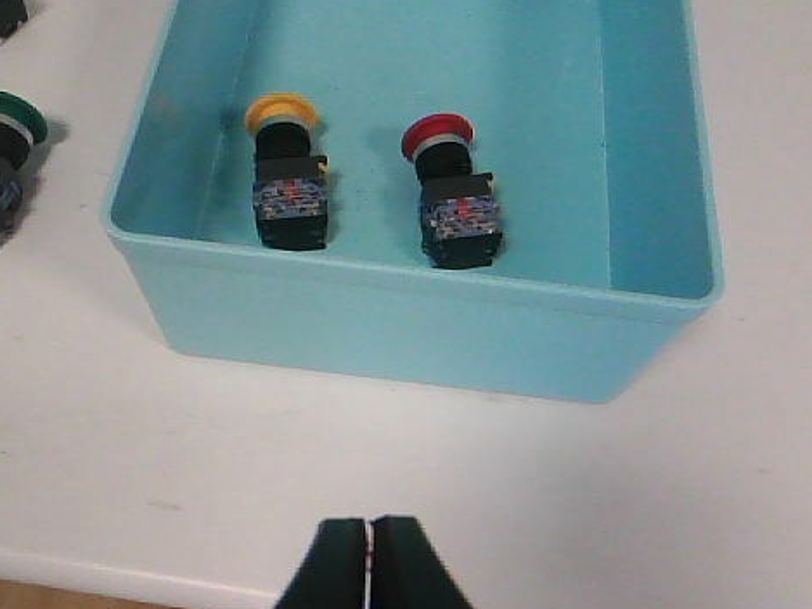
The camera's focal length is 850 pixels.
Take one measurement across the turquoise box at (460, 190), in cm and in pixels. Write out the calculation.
Physical size: about 23.6 cm
Opposite edges: (111, 190), (710, 190)
Apparent size = 710 - 111 = 599 px
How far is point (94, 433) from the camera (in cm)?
38.6
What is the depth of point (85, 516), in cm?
36.7
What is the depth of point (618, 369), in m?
0.370
